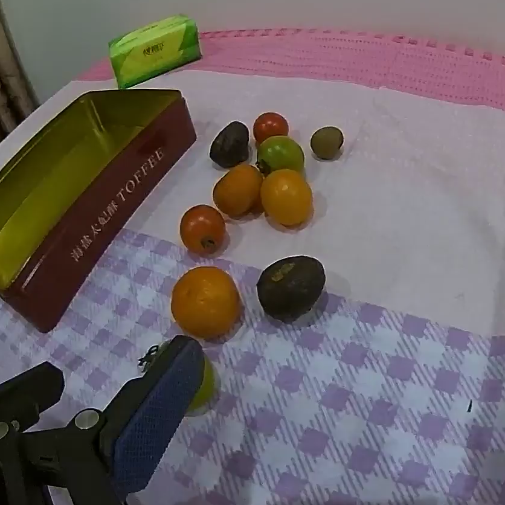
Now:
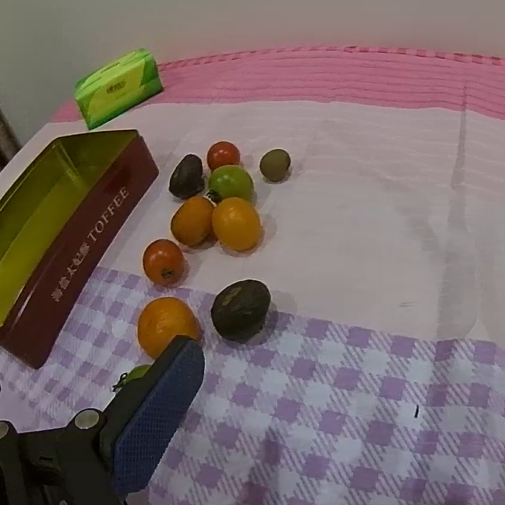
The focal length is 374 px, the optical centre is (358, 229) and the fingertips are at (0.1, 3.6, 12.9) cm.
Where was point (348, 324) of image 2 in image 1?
[403, 311]
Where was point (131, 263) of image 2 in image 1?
[163, 228]
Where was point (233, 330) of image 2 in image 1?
[282, 308]
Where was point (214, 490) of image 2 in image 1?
[248, 481]
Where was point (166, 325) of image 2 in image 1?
[209, 296]
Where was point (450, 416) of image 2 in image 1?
out of view
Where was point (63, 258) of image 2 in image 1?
[86, 217]
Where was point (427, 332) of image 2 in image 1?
[482, 326]
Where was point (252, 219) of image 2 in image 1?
[305, 194]
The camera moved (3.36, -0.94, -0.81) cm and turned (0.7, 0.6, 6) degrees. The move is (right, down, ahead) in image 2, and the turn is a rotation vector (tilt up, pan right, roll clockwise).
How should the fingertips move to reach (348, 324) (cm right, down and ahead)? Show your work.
In image 1: (403, 311)
Lens distortion: small
With the camera's turn undone = (403, 311) rotated by (-0.7, -0.6, -6) degrees = (408, 311)
Parallax in x = 408 − 348 = 60 px
Pixels from centre = 408 − 358 = 50 px
Depth = (focal length × move right − pixels from centre × move ahead) / parallax = (374 × 3.36 − 50 × (-0.81)) / 60 = (1256.64 − (-40.5)) / 60 = 1297.14 / 60 = 21.6 cm
Right of the camera = (x − centre x) × depth / focal length = (348 − 358) × 21.6 / 374 = -0.6 cm
Down from the camera = (y − centre y) × depth / focal length = (324 − 229) × 21.6 / 374 = 5.5 cm
From the fingertips = (right, down, depth) − fingertips = (-0.6, 5.5, 21.6) − (0.1, 3.6, 12.9) = (-0.7, 1.9, 8.7) cm
Between the fingers? no
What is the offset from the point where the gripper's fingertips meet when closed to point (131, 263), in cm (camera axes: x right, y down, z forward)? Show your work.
In image 1: (163, 228)
Lens distortion: too large to triangulate
Estimated depth ≈ 25.5 cm
Right of the camera ≈ -18.0 cm
Down from the camera ≈ 2.7 cm
From the fingertips = (right, down, depth) − fingertips = (-18.0, 2.7, 25.5) − (0.1, 3.6, 12.9) = (-18.1, -0.9, 12.6) cm
Between the fingers? no
